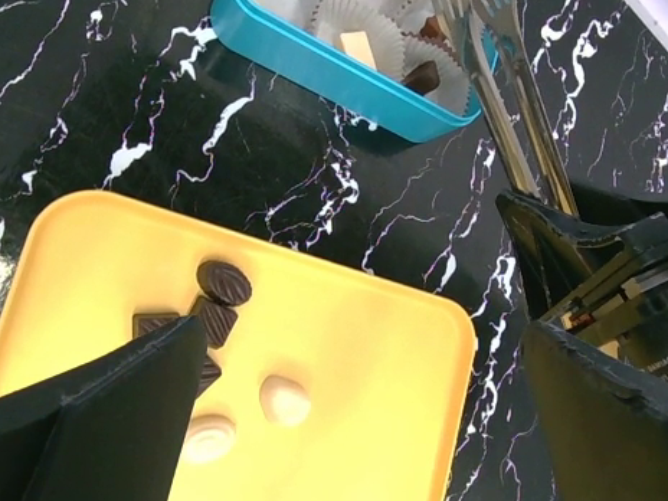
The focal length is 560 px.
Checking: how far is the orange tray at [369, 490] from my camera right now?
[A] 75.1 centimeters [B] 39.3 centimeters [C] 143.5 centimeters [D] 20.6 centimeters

B

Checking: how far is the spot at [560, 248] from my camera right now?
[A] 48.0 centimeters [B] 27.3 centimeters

B

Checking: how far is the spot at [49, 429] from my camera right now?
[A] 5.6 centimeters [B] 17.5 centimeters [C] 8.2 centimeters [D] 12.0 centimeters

C

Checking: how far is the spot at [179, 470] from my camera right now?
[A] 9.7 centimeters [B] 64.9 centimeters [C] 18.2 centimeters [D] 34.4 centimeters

D

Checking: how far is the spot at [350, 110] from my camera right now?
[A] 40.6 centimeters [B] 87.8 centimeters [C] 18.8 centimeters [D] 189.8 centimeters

A

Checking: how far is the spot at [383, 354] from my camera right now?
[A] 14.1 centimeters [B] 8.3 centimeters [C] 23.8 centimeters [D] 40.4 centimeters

D

